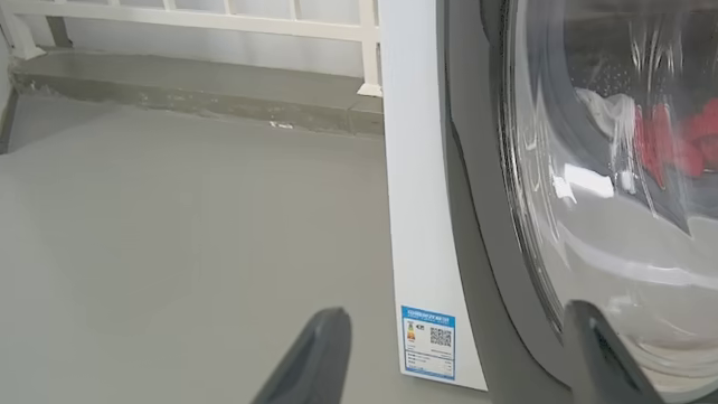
Prompt: What depth does the camera see the spot at [135, 401] at?
Response: 73.2 centimetres

Prompt: Looking at this photo, what's the depth of the spot at [140, 301]?
Response: 90.7 centimetres

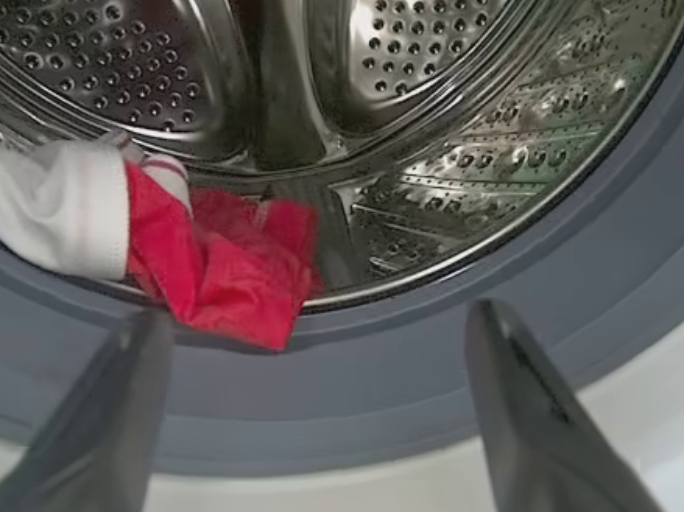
Prompt: What depth does the camera see the spot at [181, 231] at?
Response: 28.7 centimetres

Prompt: Looking at this photo, what's the depth of the spot at [440, 145]?
Response: 54.5 centimetres

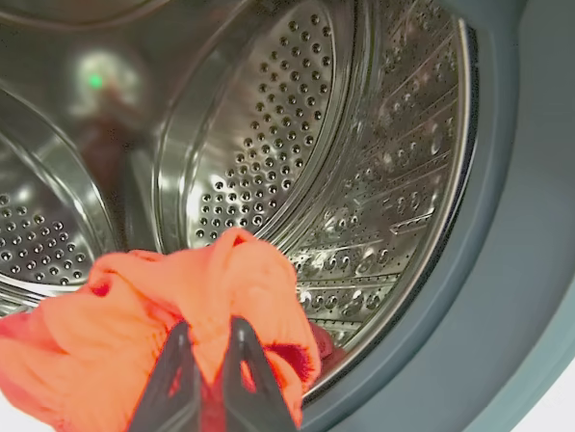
Prompt: What depth does the camera see the spot at [109, 15] at?
Response: 35.1 centimetres

Prompt: Looking at this photo, what's the depth of the spot at [358, 204]?
Response: 45.3 centimetres

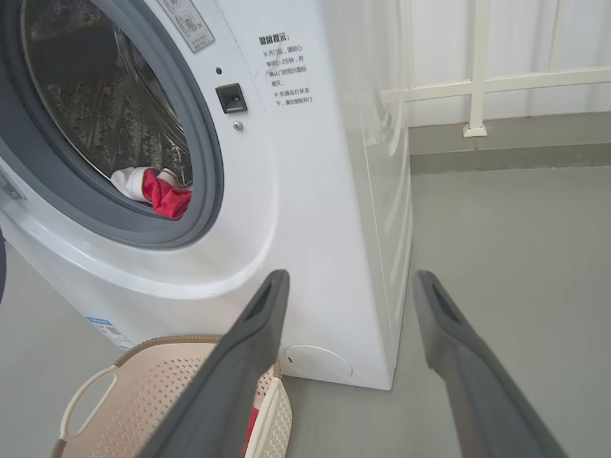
Prompt: What depth does the camera see the spot at [372, 56] at?
Response: 29.1 centimetres

Prompt: Looking at this photo, what's the depth of the white railing at [570, 76]?
Response: 76.9 centimetres

